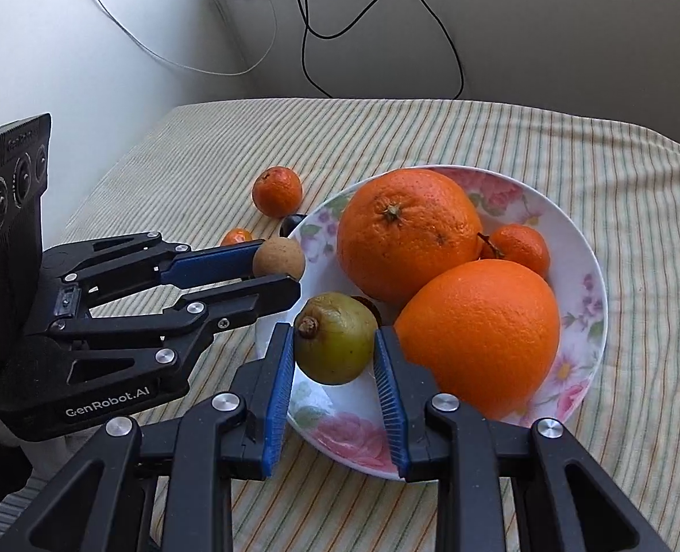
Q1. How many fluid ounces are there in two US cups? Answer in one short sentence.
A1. Two US cups hold 16 US fluid ounces.

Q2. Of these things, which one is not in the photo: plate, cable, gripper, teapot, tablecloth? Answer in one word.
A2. Teapot

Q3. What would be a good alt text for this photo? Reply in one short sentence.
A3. Two black robotic grippers hold round fruits near a plate of fruit on a striped cloth.

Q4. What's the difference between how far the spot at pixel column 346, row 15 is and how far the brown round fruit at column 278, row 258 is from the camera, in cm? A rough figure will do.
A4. 27 centimeters

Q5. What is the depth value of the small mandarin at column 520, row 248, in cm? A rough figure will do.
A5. 15 centimeters

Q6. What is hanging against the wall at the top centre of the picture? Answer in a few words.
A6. A thin black cable

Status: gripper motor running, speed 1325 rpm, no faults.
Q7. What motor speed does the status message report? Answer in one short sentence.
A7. The motor speed is reported as 1325 rpm.

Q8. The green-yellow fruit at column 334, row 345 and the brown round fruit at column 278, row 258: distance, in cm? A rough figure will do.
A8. 6 centimeters

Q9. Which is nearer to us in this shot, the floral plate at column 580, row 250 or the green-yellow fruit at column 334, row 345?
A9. the green-yellow fruit

